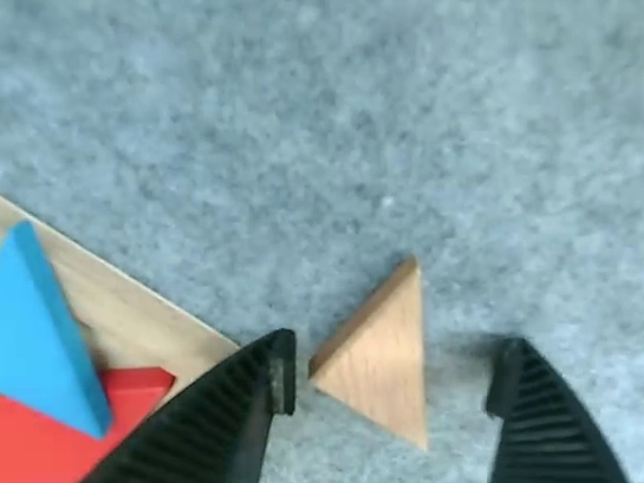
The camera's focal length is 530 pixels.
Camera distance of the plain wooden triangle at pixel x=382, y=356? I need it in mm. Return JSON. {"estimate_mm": 111}
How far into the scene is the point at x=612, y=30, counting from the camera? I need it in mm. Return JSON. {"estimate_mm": 90}
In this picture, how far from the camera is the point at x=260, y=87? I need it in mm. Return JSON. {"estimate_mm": 98}
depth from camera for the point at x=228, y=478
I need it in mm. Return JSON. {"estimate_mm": 83}
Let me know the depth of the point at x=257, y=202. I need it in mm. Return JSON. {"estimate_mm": 108}
